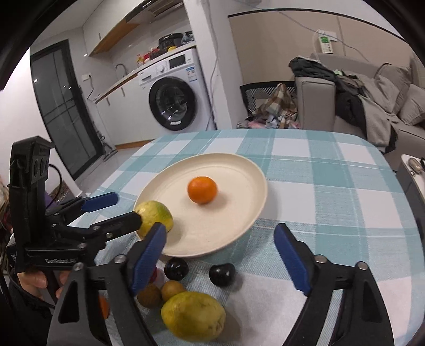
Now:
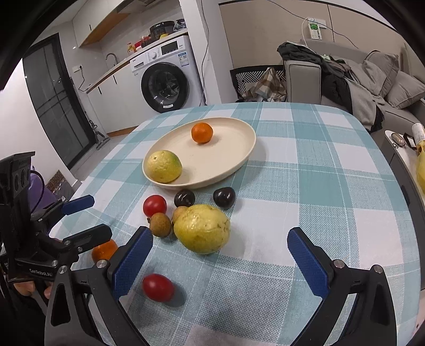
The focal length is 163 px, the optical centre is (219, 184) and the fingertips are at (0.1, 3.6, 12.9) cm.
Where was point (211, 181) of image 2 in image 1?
[208, 253]
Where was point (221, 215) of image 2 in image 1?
[214, 312]
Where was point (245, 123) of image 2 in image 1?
[254, 164]
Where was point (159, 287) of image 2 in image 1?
out of view
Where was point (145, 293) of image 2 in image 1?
out of view
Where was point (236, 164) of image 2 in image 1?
[239, 231]
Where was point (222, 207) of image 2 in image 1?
[219, 287]
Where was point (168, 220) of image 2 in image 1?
[158, 292]
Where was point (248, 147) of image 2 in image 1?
[256, 205]
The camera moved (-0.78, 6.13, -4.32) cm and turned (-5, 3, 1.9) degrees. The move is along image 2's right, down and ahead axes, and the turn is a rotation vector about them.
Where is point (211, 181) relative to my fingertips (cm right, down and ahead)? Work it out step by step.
Match in image 1: (208, 253)
Lens distortion: small
With the camera's turn undone = (208, 253) rotated by (5, -3, -1.9) degrees = (202, 238)
Disparity in y = 238 - 181 = 57 px
Pixels from centre = 238 - 184 = 54 px
Depth = (focal length * move down - pixels from centre * move ahead) / disparity = (163 * 6.13 - 54 * (-4.32)) / 57 = (999.19 - (-233.28)) / 57 = 1232.47 / 57 = 21.6 cm
Right of the camera ~ -1.2 cm
Down from the camera ~ -0.3 cm
From the fingertips = (right, down, depth) - fingertips = (-1.2, -0.3, 21.6) - (0.1, 3.6, 12.9) = (-1.3, -3.9, 8.7) cm
Between the fingers? no
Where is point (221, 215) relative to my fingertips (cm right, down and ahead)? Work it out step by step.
Match in image 1: (214, 312)
Lens distortion: too large to triangulate
Estimated depth ~ 14.4 cm
Right of the camera = (x - centre x) * depth / focal length = (221 - 219) * 14.4 / 163 = 0.2 cm
Down from the camera = (y - centre y) * depth / focal length = (215 - 184) * 14.4 / 163 = 2.7 cm
From the fingertips = (right, down, depth) - fingertips = (0.2, 2.7, 14.4) - (0.1, 3.6, 12.9) = (0.1, -0.9, 1.5) cm
Between the fingers? no
